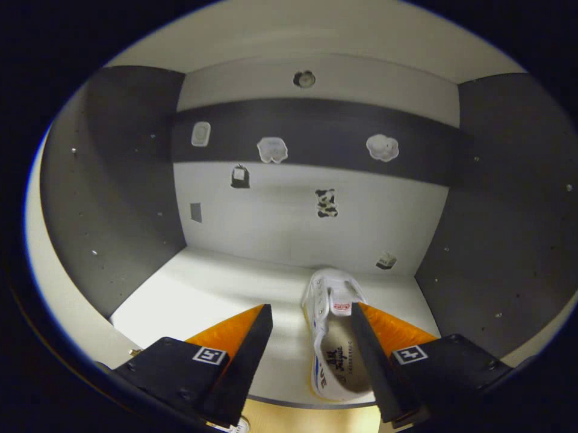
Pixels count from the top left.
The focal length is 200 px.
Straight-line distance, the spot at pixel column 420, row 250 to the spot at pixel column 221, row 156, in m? approximately 0.396 meters
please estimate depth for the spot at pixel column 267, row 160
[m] approximately 0.281 meters
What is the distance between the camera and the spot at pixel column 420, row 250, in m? approximately 0.283 meters
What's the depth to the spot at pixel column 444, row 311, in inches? approximately 6.9 inches
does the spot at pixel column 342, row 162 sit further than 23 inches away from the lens no
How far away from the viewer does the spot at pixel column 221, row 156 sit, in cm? approximately 29.2 centimeters
